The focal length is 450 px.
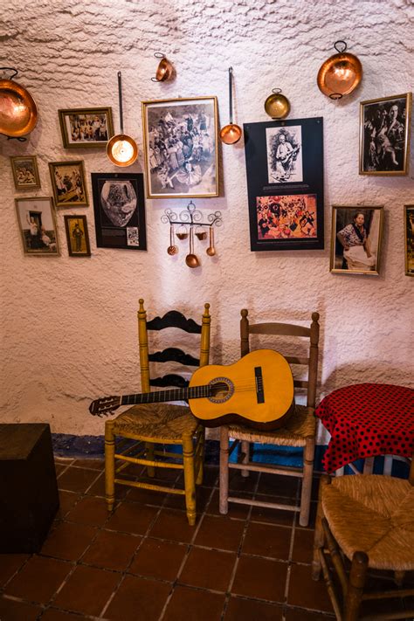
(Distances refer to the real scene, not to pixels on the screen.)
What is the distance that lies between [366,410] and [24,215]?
2.40 meters

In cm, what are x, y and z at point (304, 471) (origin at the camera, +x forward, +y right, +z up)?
(237, 51, -84)

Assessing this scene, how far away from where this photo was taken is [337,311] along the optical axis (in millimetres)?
2691

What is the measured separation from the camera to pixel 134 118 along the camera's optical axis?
269cm

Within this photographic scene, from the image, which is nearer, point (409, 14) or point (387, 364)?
point (409, 14)

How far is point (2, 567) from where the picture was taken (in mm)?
2244

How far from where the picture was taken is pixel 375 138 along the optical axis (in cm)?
234

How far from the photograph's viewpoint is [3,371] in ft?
10.8

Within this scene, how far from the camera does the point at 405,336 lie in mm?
2604

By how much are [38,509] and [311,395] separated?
1591 mm

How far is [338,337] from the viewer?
273cm

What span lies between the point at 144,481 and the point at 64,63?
2.60 metres

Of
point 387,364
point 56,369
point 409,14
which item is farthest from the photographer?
point 56,369

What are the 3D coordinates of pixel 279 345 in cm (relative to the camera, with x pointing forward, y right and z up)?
(283, 45, -22)

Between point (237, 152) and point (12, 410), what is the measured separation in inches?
95.0

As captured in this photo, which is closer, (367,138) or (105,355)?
(367,138)

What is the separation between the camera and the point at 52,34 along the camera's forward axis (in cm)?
264

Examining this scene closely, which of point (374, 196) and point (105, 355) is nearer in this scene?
point (374, 196)

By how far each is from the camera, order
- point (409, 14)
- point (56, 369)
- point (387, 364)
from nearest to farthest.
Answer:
point (409, 14), point (387, 364), point (56, 369)

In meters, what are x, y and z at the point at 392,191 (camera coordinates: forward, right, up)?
(2.44, 1.00, 0.64)

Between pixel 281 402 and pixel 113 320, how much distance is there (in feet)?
4.22

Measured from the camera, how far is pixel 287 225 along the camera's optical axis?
2.62m

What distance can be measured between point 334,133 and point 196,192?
2.69ft
